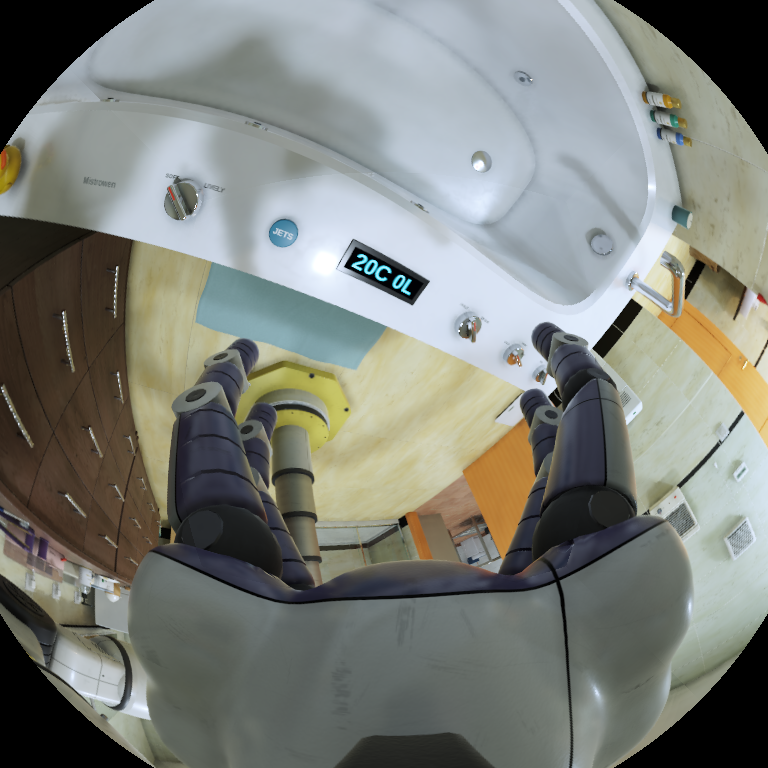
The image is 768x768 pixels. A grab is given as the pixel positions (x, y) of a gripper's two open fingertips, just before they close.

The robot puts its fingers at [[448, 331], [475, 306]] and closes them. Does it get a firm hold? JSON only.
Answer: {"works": false, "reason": "slips"}

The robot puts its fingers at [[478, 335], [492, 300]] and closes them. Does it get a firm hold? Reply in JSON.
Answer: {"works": false, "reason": "misses"}

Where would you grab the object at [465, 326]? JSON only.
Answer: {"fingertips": [[453, 337], [481, 311]]}

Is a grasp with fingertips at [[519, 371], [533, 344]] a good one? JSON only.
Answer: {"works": false, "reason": "misses"}

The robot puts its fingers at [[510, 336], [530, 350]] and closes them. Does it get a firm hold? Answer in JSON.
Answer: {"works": false, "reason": "slips"}

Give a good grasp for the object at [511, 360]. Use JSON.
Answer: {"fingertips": [[502, 364], [524, 343]]}

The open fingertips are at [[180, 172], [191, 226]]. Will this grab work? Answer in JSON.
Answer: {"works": true}

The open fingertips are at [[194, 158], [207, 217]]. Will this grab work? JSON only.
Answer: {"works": false, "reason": "slips"}

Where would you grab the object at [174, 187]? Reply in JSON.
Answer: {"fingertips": [[181, 169], [192, 229]]}

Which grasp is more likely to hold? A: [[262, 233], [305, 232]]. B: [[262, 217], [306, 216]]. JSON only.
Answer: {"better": "A", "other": "slips"}

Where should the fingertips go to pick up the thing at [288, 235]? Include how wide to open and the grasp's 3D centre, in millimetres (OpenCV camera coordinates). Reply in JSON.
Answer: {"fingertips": [[261, 226], [307, 239]], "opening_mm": 57, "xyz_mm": [-114, -172, 259]}

